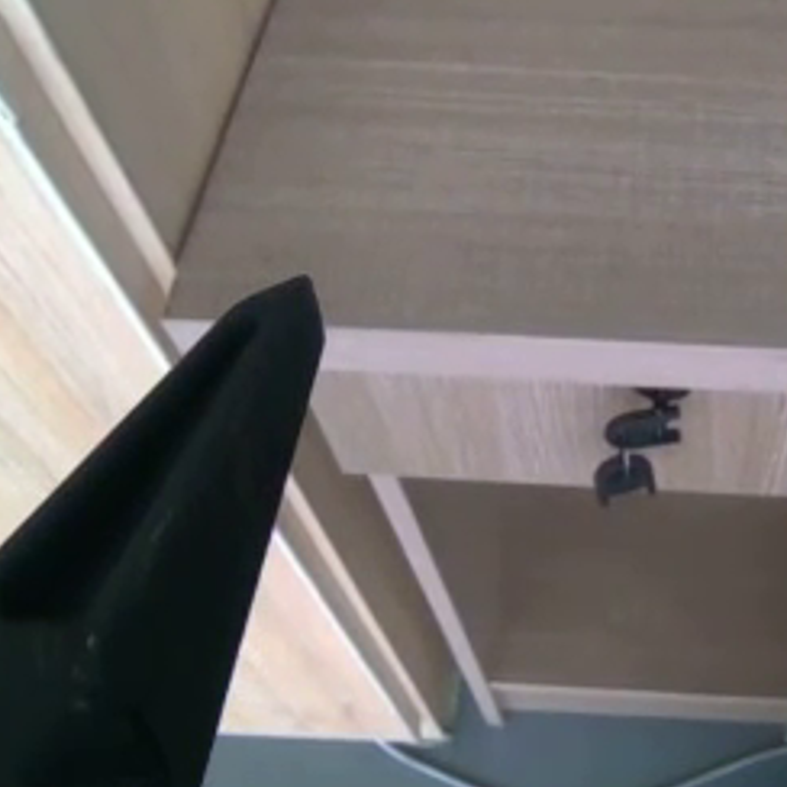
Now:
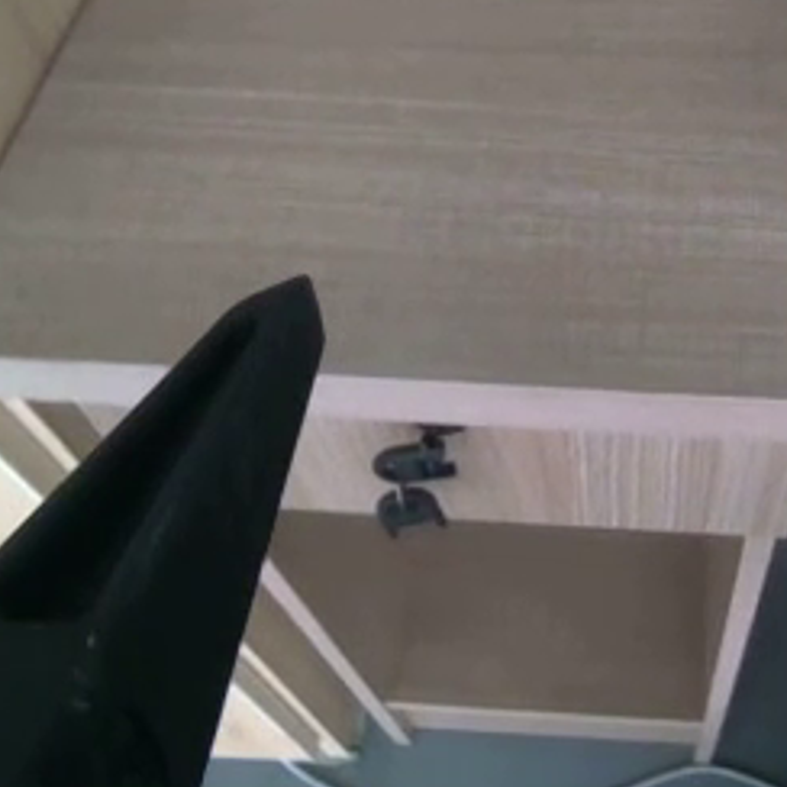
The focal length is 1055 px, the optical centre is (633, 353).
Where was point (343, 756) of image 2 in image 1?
[438, 737]
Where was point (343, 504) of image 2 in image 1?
[538, 475]
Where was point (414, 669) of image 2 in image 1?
[517, 650]
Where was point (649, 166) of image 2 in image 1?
out of view
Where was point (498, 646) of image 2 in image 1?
[600, 627]
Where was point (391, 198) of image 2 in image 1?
[619, 168]
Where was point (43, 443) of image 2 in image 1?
hidden
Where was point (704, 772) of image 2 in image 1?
out of view
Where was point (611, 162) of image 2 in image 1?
out of view
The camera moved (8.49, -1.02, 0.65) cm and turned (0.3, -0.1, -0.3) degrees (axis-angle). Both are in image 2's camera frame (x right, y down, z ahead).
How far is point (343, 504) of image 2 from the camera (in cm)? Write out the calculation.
In image 1: (538, 475)
Lens distortion: small
Corrected for the turn = (538, 475) rotated by (-0.3, 0.1, 0.3) degrees = (539, 480)
Shift in x = 539 - 343 = 196 px
Pixels from centre = 539 - 633 = -94 px
Depth = (focal length · move right - pixels from centre · move ahead) / shift = (1055 · 8.49 - (-94) · 0.65) / 196 = (8956.95 - (-61.1)) / 196 = 9018.05 / 196 = 46.0 cm
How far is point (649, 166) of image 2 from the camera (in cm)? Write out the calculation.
In image 1: out of view, so can't triangulate
Depth ≈ 40.1 cm
